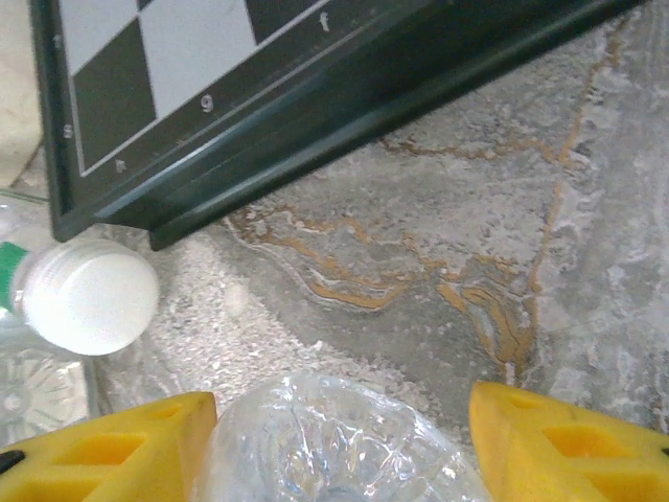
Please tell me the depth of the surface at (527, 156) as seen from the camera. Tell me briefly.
10.9 centimetres from the camera.
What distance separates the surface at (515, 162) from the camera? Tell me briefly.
I'd estimate 11.1 centimetres.
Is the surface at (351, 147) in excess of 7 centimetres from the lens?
Yep
